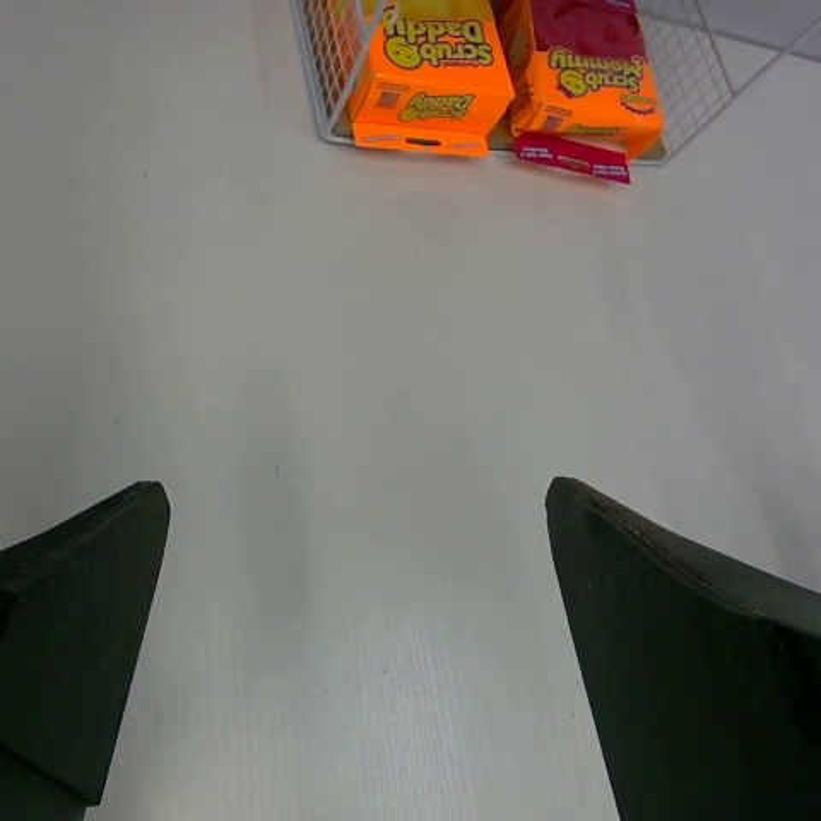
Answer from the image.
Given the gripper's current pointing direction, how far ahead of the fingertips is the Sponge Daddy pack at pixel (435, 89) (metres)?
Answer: Close to 0.344 metres.
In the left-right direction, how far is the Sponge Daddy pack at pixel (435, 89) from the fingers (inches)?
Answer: Approximately 1.9 inches to the right.
